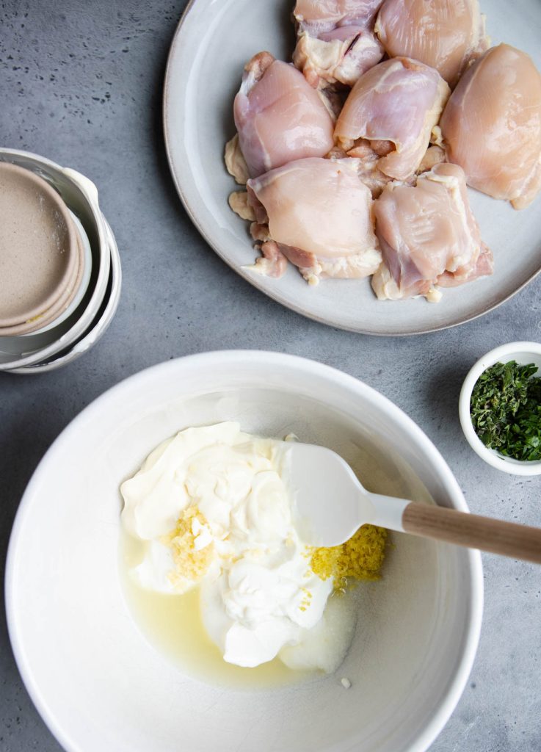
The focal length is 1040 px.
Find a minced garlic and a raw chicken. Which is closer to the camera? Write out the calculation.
Minced garlic: pixel (189, 546), depth ≈ 60.0 cm
Raw chicken: pixel (427, 237), depth ≈ 66.7 cm
Compare the depths: 60.0 < 66.7
Closer to the camera: minced garlic
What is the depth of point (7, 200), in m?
0.608
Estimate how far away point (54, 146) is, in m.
0.695
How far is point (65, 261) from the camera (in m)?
0.609
